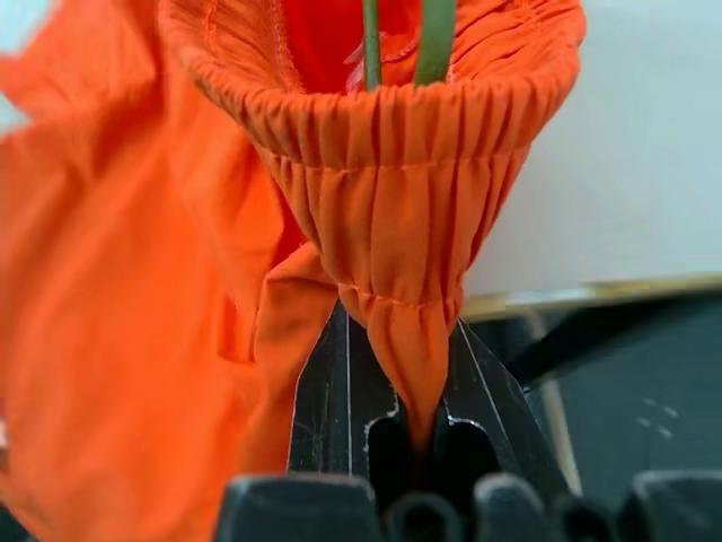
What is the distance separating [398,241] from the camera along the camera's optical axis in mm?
58

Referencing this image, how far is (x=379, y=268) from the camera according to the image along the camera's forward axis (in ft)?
0.198

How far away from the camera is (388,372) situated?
0.062 meters

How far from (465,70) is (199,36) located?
0.157 ft

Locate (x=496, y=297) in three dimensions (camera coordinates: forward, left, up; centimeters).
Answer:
(22.0, -6.9, -1.4)

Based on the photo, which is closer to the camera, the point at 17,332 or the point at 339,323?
the point at 339,323

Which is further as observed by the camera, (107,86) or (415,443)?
(107,86)

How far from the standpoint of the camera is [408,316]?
0.062 m

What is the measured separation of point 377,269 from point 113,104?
0.666 feet

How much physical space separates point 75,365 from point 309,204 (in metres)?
0.175

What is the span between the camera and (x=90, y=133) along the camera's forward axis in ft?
0.676

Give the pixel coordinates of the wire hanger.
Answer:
[434,41]

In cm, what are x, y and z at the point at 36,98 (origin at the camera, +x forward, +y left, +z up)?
(22.9, 16.6, 8.9)

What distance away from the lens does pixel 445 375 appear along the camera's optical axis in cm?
6.1

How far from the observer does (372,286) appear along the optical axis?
0.206 ft

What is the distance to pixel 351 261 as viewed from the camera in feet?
0.204

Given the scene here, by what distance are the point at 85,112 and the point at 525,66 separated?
0.689 ft

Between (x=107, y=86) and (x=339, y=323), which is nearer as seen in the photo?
(x=339, y=323)
